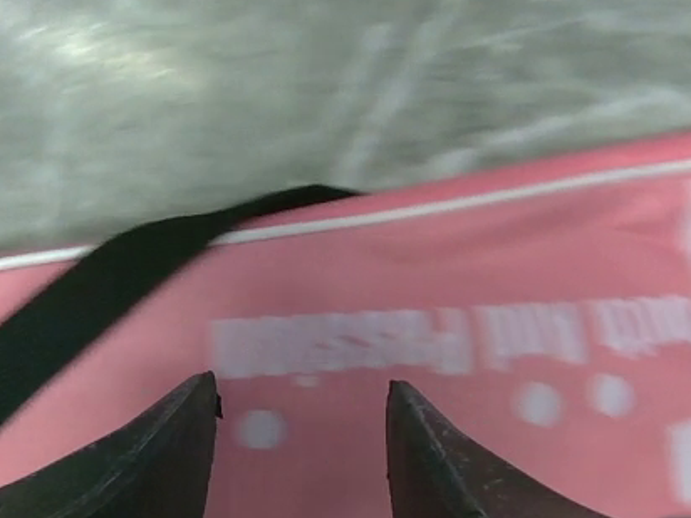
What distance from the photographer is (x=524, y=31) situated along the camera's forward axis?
20.5cm

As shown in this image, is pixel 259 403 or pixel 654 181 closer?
pixel 259 403

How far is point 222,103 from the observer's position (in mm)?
185

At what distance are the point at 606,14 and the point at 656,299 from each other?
9.0 cm

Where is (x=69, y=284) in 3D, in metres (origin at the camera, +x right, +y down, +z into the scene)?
(-0.067, 0.006, 0.156)

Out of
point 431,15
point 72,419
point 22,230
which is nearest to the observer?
point 72,419

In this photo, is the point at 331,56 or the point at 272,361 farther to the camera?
the point at 331,56

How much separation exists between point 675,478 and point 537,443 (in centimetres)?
4.8

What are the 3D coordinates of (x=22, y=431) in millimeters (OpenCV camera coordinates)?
(-78, 41, 152)

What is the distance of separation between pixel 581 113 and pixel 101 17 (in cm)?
14.5

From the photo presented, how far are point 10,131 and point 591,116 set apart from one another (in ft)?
0.563

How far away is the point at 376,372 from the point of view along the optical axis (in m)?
0.174

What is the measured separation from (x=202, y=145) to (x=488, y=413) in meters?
0.110

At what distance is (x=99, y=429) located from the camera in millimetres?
157

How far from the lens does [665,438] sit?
19.7cm

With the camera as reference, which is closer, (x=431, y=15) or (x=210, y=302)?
(x=210, y=302)

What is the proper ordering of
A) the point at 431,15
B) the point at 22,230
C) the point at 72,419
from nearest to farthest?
the point at 72,419 → the point at 22,230 → the point at 431,15

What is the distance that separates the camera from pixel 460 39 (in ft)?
0.657

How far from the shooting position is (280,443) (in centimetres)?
16.9

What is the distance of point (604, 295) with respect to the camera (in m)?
0.199

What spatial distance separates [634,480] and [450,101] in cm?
12.6

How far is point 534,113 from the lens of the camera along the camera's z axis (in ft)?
0.687

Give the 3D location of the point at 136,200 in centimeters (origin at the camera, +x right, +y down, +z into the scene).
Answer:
(-5.8, -1.6, 18.3)
